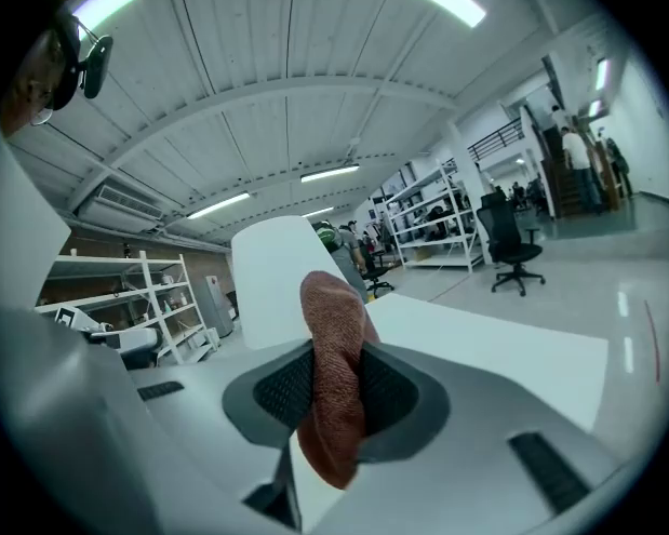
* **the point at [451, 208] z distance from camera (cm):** 254
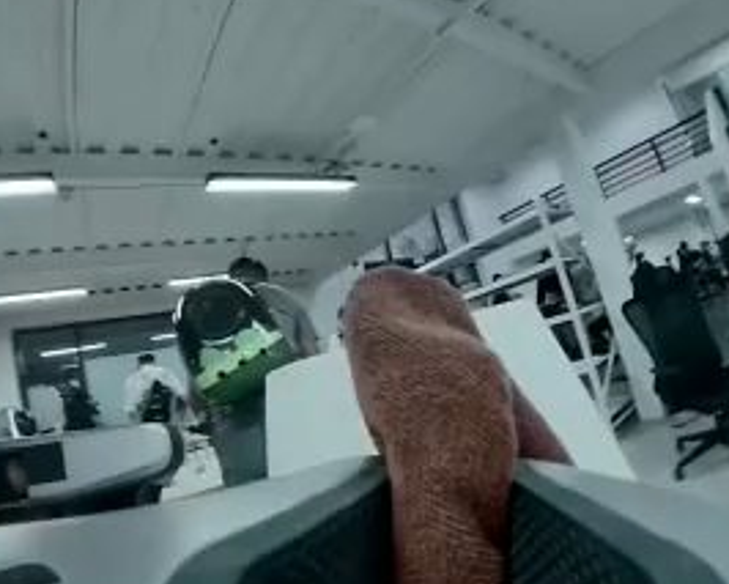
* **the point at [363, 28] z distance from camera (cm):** 220
